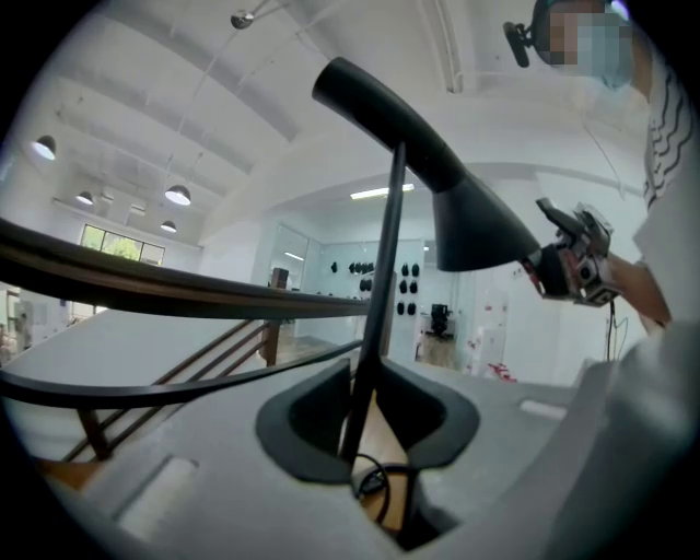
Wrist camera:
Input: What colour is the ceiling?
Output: White
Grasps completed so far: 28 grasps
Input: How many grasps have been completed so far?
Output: 28 grasps have been completed so far.
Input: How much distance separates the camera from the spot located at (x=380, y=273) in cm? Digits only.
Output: 10
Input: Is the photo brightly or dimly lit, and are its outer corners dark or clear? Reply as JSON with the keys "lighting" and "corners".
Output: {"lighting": "bright", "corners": "dark"}
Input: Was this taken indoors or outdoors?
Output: Indoors
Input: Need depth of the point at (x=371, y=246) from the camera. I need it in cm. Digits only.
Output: 349
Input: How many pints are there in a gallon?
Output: Eight pints
